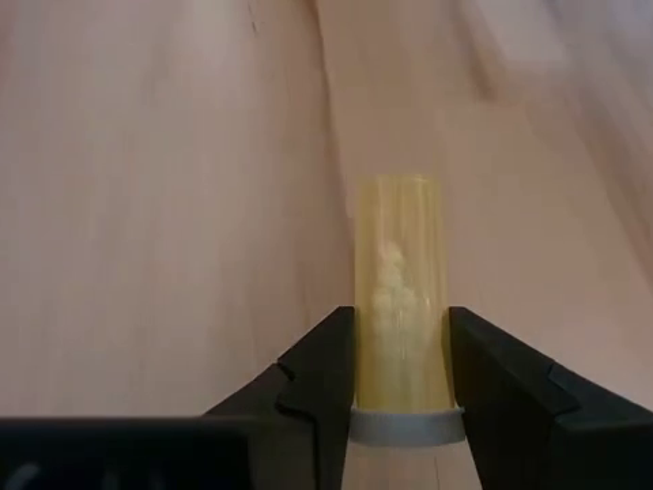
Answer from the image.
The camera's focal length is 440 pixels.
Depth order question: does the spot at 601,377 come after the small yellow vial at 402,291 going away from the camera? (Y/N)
Y.
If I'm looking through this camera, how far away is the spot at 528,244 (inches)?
6.3 inches.
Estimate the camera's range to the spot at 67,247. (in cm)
14.3 centimeters.
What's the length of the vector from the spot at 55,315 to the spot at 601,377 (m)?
0.169 meters.
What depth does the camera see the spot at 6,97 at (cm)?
17.2 centimeters.
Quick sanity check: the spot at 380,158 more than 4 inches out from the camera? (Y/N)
Y.
